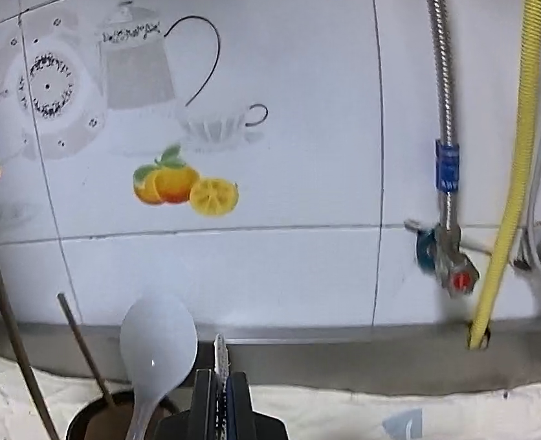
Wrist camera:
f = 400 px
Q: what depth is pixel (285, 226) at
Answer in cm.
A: 37.1
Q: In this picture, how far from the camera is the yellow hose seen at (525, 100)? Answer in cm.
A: 26.6
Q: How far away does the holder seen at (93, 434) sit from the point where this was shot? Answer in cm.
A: 28.8
